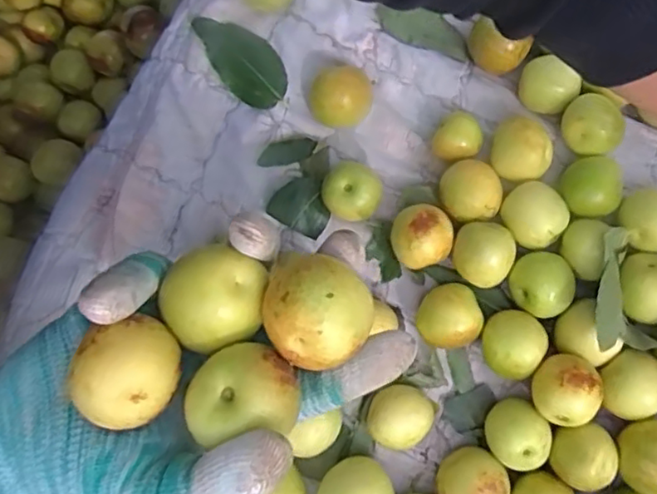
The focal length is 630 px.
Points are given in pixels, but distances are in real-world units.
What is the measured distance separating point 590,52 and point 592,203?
14.6 centimetres

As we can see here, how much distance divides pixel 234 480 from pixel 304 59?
257 millimetres

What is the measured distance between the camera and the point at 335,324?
0.731ft

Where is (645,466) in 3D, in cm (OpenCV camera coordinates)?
(15.6, 10.8, 30.3)

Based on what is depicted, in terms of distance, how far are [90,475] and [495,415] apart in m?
0.200

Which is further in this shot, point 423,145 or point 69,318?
point 423,145

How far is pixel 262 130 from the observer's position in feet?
1.260

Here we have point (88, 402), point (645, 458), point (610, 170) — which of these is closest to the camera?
point (88, 402)

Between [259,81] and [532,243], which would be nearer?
[532,243]

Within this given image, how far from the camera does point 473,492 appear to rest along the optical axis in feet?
1.061

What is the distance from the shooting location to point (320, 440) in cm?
34.2

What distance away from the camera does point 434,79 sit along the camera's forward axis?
1.235 feet

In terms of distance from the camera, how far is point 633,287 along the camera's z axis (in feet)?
1.056

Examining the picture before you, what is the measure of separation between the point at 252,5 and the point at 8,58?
305 mm

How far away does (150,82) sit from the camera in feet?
1.338

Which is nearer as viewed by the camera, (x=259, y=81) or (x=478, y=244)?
(x=478, y=244)

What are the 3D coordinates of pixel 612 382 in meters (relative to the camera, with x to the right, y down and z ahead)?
(0.148, 0.071, 0.321)

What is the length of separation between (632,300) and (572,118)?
0.106m

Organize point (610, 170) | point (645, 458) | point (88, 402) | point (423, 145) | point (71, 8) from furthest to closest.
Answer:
point (71, 8), point (423, 145), point (610, 170), point (645, 458), point (88, 402)

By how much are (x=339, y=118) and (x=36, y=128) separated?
1.090 ft

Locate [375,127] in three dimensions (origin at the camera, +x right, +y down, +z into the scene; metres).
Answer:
(0.029, -0.073, 0.383)

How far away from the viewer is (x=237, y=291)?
23.6 centimetres

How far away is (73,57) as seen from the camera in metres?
0.584
